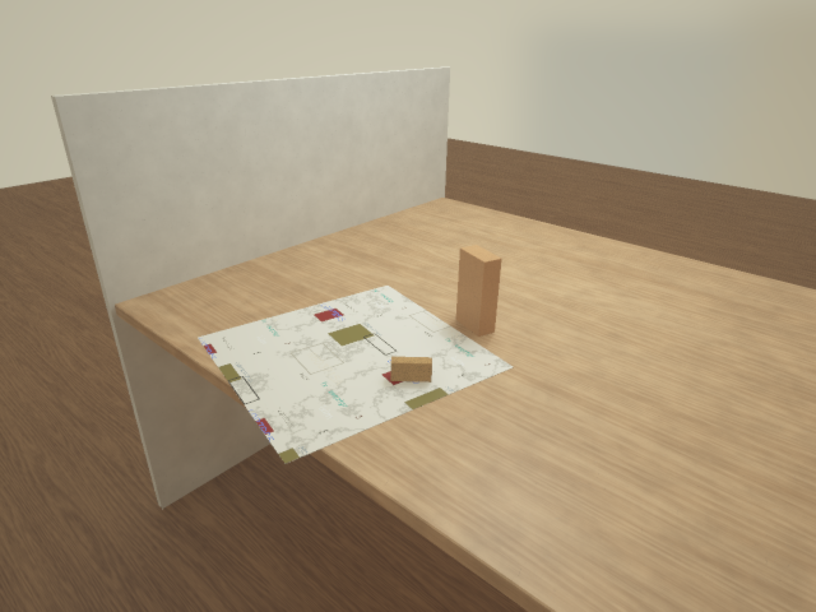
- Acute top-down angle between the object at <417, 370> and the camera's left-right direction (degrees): 2
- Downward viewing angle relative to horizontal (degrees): 27
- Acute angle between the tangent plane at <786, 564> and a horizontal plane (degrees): 0
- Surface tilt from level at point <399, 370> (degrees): 89
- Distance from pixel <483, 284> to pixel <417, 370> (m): 0.220
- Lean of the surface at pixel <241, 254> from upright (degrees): 1
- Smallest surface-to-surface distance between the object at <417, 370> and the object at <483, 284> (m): 0.168
